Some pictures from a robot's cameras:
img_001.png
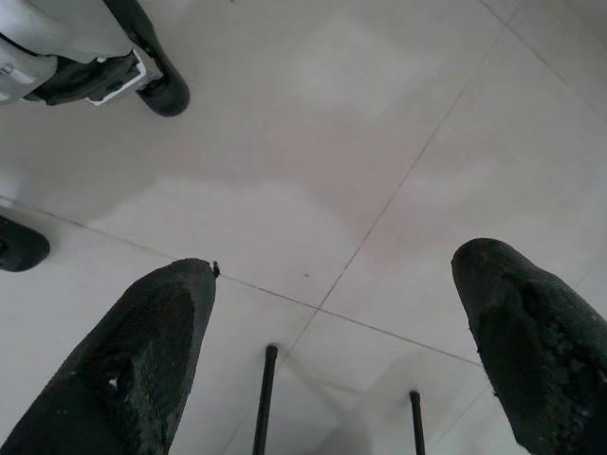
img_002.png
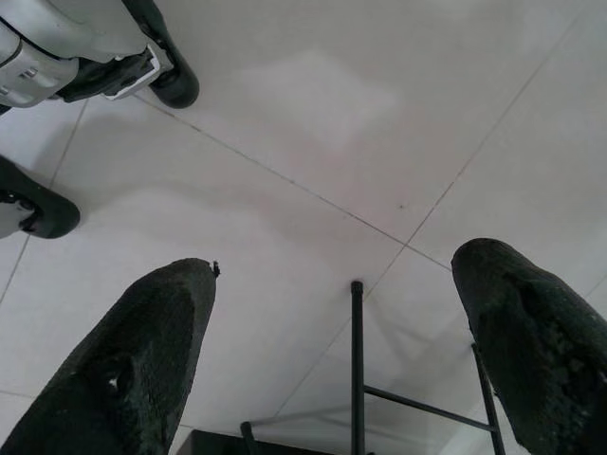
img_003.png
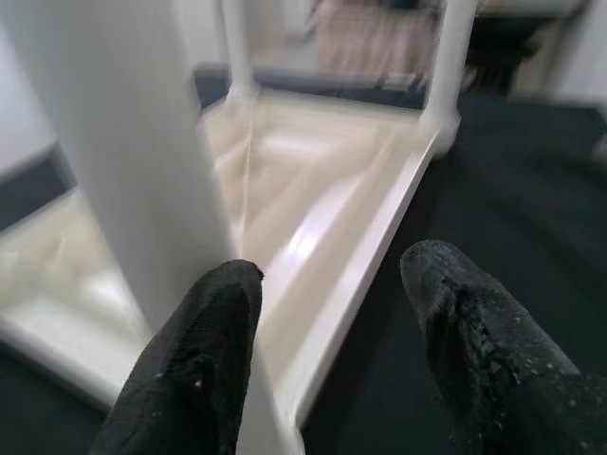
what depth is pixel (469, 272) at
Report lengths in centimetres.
Depth: 7.7 cm.

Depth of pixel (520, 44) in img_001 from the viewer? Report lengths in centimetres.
67.2 cm or so.

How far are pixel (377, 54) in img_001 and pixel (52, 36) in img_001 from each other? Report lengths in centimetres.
About 47.2 cm apart.

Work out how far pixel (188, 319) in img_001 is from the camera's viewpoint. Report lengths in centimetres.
8.2 cm or so.

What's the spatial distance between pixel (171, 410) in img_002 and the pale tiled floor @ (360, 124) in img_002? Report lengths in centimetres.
It's about 59.4 cm.

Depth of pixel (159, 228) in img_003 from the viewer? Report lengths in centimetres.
It's about 8.8 cm away.

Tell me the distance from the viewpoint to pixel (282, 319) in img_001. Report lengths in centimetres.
About 75.2 cm from the camera.

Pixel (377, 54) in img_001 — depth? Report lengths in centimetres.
Roughly 60.4 cm from the viewpoint.

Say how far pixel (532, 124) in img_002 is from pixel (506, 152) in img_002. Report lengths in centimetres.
About 6.9 cm apart.

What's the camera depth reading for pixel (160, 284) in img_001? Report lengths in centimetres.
Somewhere near 8.0 cm.

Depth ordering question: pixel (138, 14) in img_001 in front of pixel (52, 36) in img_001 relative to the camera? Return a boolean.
false

